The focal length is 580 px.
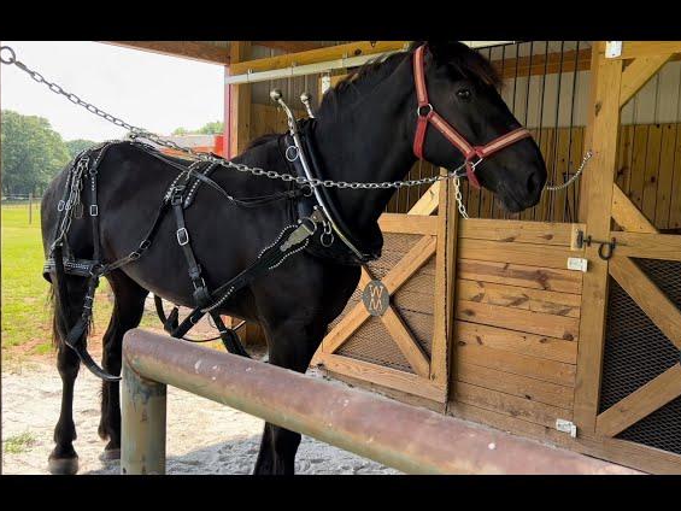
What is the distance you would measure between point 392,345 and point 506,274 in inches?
46.3

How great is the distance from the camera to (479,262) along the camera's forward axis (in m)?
4.06

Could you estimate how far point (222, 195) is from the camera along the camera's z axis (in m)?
2.70

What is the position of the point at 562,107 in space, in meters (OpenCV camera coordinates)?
(2.28, -1.52, 6.03)

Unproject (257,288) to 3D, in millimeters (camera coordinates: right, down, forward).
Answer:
(-361, 144, 2516)

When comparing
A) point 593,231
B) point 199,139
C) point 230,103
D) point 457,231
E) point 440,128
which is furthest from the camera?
point 199,139

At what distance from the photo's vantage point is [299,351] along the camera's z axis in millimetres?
2461

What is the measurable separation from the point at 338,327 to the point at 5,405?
8.44 feet

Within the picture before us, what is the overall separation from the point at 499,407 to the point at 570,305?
874 mm

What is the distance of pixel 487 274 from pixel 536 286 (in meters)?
0.38

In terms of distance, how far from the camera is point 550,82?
237 inches

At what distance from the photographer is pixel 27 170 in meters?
28.6

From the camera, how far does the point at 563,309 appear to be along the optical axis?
3598mm

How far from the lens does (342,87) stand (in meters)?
2.59

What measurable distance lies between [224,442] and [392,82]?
2.53 meters

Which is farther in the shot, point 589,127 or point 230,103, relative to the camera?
point 230,103

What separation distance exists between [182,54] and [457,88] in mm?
3950

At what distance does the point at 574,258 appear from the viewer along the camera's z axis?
138 inches

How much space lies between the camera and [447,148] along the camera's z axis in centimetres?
237

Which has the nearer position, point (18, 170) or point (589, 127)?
point (589, 127)

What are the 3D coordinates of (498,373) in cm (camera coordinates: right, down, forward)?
(107, 79, 394)

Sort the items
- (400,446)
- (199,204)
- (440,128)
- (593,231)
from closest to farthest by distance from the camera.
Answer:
(400,446) < (440,128) < (199,204) < (593,231)
